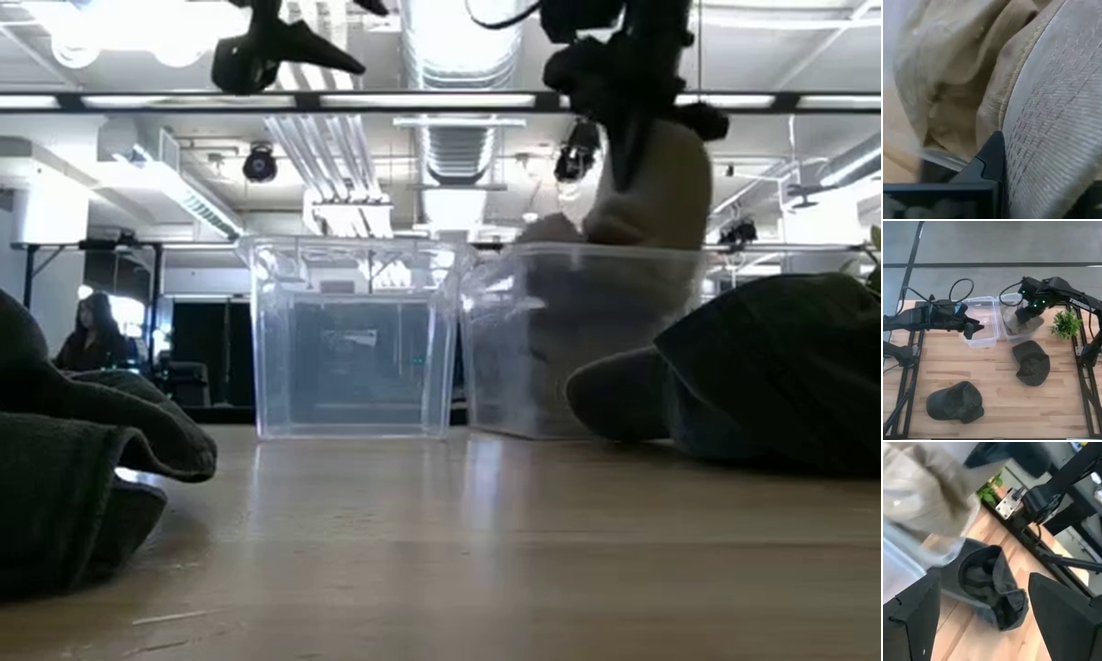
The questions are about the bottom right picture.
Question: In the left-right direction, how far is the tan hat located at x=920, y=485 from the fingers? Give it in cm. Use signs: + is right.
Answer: -8

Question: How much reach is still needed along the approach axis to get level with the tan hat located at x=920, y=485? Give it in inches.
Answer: 8

